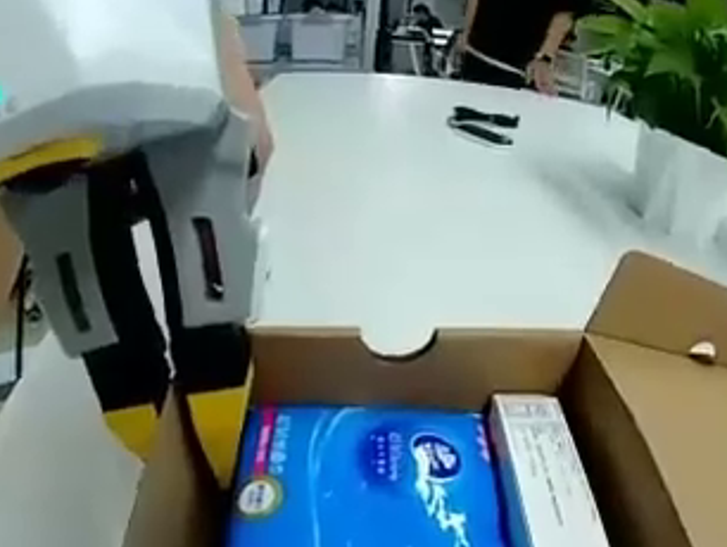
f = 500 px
pixel (412, 467) depth estimate = 0.164 m.
estimated depth of pixel (96, 434) = 0.245 m.
depth at pixel (699, 39) = 0.437 m.
pixel (725, 367) depth value = 0.201 m.
distance camera to pixel (419, 438) = 0.177 m.
nearest to cam (pixel (60, 310)|pixel (115, 70)) = Pixel (115, 70).
pixel (96, 434)–pixel (725, 367) distance = 0.341 m.
Distance (pixel (419, 438), pixel (412, 467)) = 0.014 m.
